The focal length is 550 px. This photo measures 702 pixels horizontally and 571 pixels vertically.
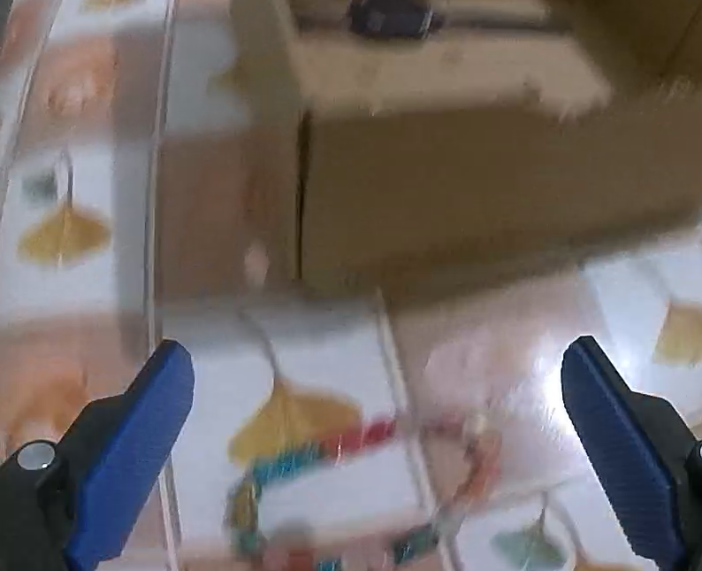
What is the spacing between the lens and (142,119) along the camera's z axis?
0.888 ft

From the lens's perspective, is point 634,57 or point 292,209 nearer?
point 292,209

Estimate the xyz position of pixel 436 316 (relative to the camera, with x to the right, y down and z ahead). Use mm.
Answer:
(37, 14, 236)

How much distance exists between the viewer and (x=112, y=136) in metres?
0.26

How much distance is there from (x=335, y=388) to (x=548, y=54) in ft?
0.87

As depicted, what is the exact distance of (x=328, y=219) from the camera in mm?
174

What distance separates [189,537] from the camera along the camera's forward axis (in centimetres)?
18.2

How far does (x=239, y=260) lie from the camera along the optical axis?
0.24 meters

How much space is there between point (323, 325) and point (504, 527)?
0.369 ft

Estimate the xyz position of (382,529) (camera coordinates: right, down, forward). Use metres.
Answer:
(0.011, 0.093, 0.191)

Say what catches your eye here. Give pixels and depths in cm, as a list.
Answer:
- open cardboard box (515, 146): 16.0 cm
- dark wristwatch (389, 14): 30.8 cm
- patterned tablecloth (65, 136): 26.0 cm

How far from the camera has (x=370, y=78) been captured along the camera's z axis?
29.7 centimetres

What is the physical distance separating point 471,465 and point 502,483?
0.01m

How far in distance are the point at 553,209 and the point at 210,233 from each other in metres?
0.15

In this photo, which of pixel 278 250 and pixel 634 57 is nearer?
pixel 278 250

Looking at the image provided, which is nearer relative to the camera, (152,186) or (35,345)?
(35,345)

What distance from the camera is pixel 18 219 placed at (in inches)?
9.37

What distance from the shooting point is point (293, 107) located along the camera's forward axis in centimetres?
14.0
